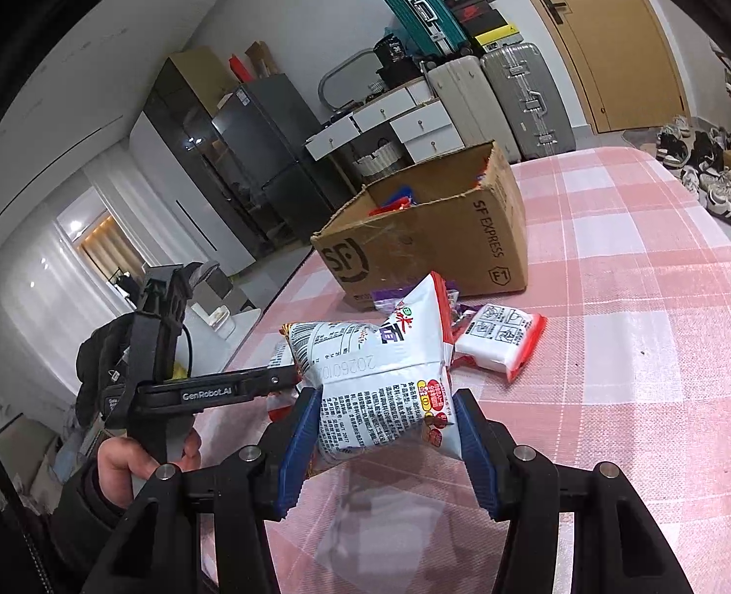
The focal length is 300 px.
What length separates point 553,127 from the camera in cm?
154.9

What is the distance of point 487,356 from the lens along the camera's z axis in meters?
0.234

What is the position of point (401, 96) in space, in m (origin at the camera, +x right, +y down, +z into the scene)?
(0.242, -1.539, 1.917)

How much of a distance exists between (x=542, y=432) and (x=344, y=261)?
299mm

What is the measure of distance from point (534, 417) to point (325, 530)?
0.205 meters

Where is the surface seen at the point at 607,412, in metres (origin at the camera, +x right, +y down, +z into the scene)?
(0.178, 0.082, 0.156)

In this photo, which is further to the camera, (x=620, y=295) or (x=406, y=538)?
(x=620, y=295)

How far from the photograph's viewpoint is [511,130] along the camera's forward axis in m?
1.773

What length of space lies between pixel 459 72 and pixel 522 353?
2.213m

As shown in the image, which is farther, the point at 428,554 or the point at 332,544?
the point at 332,544

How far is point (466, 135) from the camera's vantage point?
1.949m

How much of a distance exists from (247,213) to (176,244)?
132.6 centimetres

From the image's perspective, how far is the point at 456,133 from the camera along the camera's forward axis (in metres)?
1.976

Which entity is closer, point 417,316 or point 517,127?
point 417,316

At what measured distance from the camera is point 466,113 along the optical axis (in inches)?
71.82

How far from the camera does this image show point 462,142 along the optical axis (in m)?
2.009

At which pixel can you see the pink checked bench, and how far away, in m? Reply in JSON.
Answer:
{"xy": [642, 375], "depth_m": 0.154}

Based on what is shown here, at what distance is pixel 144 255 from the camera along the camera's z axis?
11.377 ft
